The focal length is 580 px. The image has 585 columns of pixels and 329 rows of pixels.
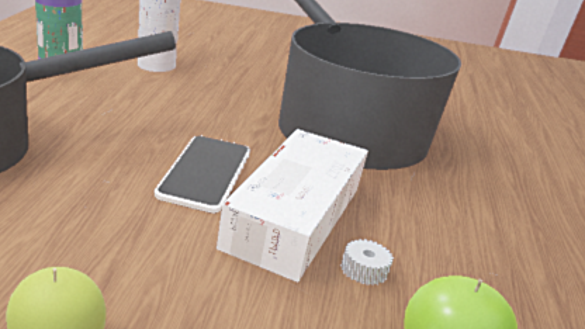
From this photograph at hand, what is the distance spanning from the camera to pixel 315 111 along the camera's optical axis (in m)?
0.70

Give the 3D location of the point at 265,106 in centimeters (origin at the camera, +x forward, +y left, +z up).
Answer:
(83.4, 4.0, 8.1)

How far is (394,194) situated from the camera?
2.215 ft

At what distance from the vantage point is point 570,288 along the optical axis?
579 millimetres

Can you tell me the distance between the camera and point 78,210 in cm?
54.0

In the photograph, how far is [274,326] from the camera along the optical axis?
1.500ft

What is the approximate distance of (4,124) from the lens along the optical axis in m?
0.55

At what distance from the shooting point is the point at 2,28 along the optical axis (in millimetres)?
952

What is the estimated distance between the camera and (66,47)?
814 millimetres

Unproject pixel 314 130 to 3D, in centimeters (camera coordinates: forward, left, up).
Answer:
(71.3, -2.3, 4.0)

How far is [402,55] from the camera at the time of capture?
83.6 cm

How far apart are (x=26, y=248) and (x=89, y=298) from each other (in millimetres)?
148

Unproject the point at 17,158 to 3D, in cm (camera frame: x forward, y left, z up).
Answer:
(59.1, 29.5, 0.8)

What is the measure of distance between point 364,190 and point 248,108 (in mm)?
227
